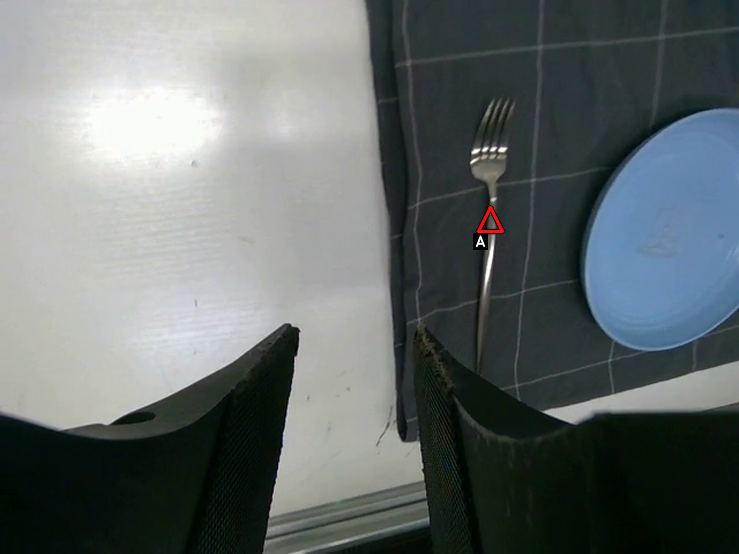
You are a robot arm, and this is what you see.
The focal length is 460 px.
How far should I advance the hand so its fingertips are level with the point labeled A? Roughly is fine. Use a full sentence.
Along where the gripper points, the separation between its tips and the point labeled A is 16 cm.

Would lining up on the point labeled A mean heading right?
yes

